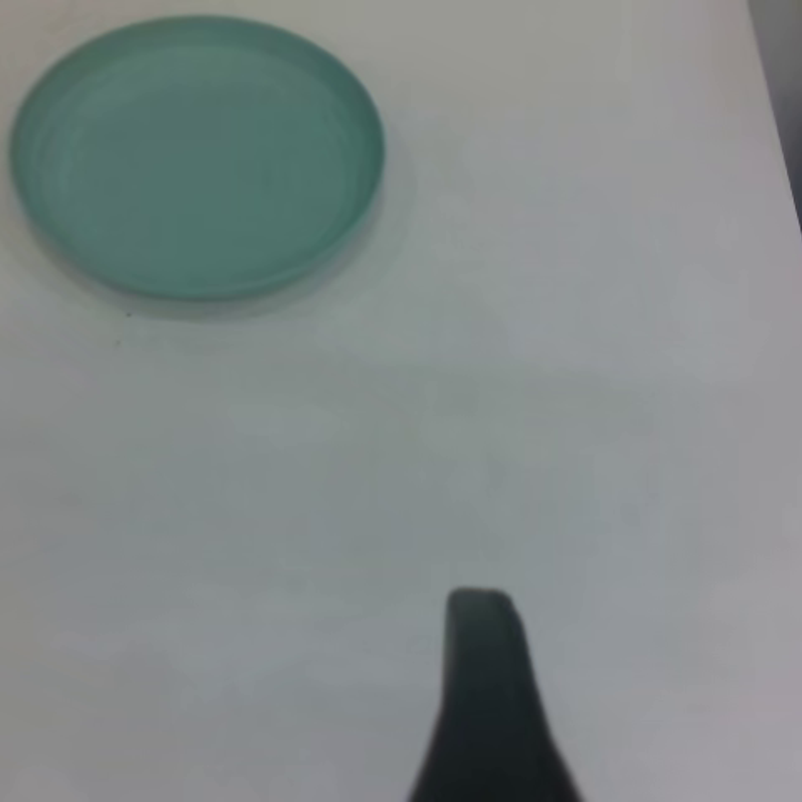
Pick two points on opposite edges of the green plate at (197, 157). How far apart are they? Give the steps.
Physical size: about 20.4 cm
Edges: (10, 157), (383, 157)
Size in the image = 383 - 10 = 373 px
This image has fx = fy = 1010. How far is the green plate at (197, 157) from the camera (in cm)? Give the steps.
Distance = focal length * physical size / size in the image = 1010 * 20.4 / 373 = 55.2 cm
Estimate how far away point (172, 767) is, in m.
0.42
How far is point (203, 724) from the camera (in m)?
0.42
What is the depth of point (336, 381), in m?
0.52
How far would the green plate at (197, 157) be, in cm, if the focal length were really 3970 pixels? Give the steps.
Distance = focal length * physical size / size in the image = 3970 * 20.4 / 373 = 217.1 cm
